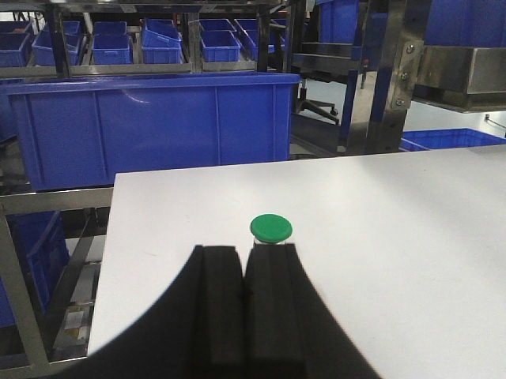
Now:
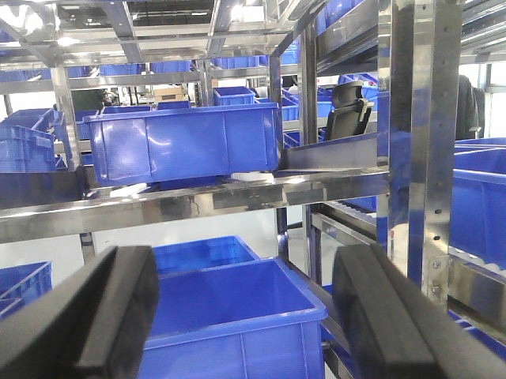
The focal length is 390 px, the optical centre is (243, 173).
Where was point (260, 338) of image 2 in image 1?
[234, 100]
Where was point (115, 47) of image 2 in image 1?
out of view
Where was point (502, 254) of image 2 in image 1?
[474, 44]
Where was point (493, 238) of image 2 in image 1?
[469, 28]
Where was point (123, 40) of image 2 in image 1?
out of view
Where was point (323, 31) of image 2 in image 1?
out of view
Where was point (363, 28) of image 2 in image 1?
out of view
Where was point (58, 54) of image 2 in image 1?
out of view
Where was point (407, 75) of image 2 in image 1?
out of view
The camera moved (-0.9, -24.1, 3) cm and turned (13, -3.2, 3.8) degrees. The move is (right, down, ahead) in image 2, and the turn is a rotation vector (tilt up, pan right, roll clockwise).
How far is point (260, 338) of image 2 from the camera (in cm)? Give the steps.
Match in image 1: (234, 100)
Lens distortion: small
Corrected for the turn = (234, 100) rotated by (-13, 3.2, -3.8) degrees = (254, 189)
Shift in y = 189 - 338 = -149 px
Pixels from centre = 189 - 173 = 16 px
Depth = (focal length * move down - pixels from centre * move ahead) / shift = (390 * (-24.1) - 16 * 3) / (-149) = (-9399 - 48) / (-149) = -9447 / (-149) = 63.4 cm
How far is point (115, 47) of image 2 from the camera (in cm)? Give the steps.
Match in image 1: out of view, so can't triangulate
Estimated depth: about 98.3 cm
